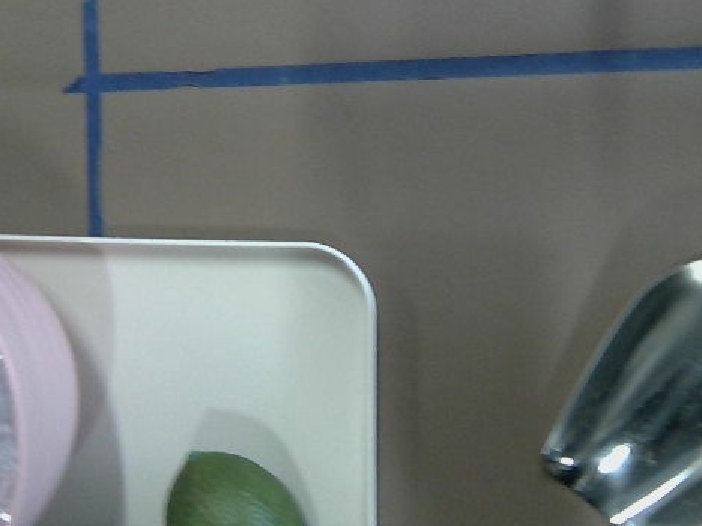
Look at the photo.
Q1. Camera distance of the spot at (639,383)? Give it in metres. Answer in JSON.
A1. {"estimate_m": 0.286}

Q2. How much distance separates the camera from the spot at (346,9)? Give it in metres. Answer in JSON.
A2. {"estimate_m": 0.326}

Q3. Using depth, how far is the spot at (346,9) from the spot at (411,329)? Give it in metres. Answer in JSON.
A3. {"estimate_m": 0.154}

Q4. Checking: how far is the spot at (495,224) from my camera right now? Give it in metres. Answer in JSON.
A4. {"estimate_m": 0.315}

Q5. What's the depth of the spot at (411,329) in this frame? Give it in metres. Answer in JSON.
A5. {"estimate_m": 0.326}

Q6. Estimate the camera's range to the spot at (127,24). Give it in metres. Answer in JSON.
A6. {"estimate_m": 0.361}

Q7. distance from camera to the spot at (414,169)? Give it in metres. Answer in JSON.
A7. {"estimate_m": 0.323}

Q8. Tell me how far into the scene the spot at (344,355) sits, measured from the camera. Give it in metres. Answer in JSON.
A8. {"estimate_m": 0.320}

